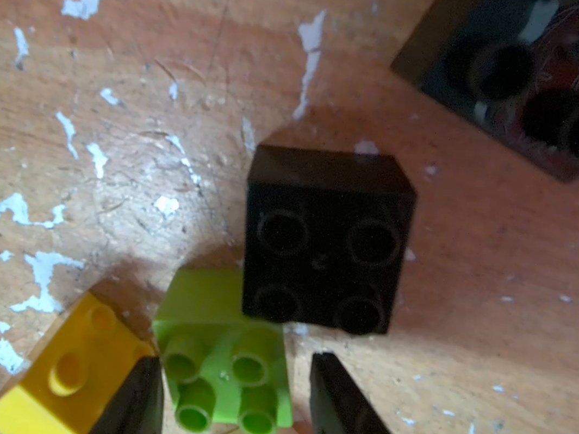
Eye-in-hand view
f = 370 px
If the lime brick at 223,354 drifted to the left in the image, would it gain clearance from the yellow brick at 46,413? Answer: no
To close the gap between the lego at 329,203 and the lime brick at 223,354 by moving only the lime brick at 223,354, which way should the arm slide it in the image, left or right? Answer: right
Which edge of the image, right or left, should be trimmed inward to remove the yellow brick at 46,413 while keeping the lego at 329,203? Answer: left
